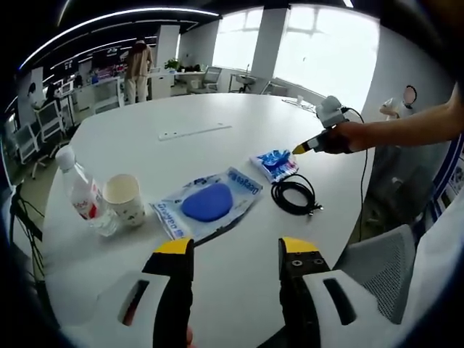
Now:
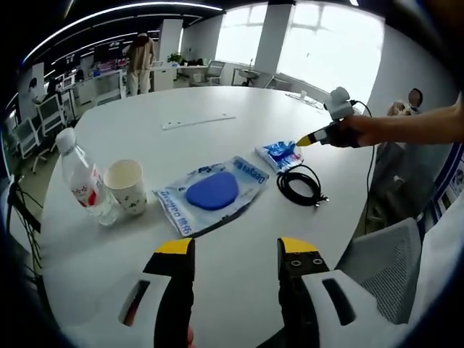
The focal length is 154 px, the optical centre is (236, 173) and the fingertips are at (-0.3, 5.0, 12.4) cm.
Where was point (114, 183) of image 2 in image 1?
[113, 197]
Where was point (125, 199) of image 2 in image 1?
[123, 212]
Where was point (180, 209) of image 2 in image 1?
[177, 221]
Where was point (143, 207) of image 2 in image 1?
[141, 219]
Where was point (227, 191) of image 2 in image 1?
[221, 203]
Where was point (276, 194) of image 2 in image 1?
[270, 204]
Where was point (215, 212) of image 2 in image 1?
[210, 223]
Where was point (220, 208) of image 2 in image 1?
[214, 219]
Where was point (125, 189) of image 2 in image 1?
[123, 204]
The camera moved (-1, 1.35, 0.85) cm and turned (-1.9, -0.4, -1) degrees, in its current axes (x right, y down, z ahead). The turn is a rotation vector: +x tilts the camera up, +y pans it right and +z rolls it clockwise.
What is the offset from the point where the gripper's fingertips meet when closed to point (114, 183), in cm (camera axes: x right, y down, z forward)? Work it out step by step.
Same point in image 1: (113, 197)
Lens distortion: too large to triangulate
Depth ≈ 19.6 cm
Right of the camera ≈ -20.3 cm
Down from the camera ≈ 1.7 cm
From the fingertips = (right, down, depth) - fingertips = (-20.3, 1.7, 19.6) - (-0.3, 5.0, 12.4) = (-20.0, -3.3, 7.2) cm
Between the fingers? no
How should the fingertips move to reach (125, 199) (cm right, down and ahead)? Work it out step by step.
Same point in image 1: (123, 212)
Lens distortion: too large to triangulate
Depth ≈ 18.3 cm
Right of the camera ≈ -16.7 cm
Down from the camera ≈ 3.9 cm
From the fingertips = (right, down, depth) - fingertips = (-16.7, 3.9, 18.3) - (-0.3, 5.0, 12.4) = (-16.4, -1.1, 5.9) cm
Between the fingers? no
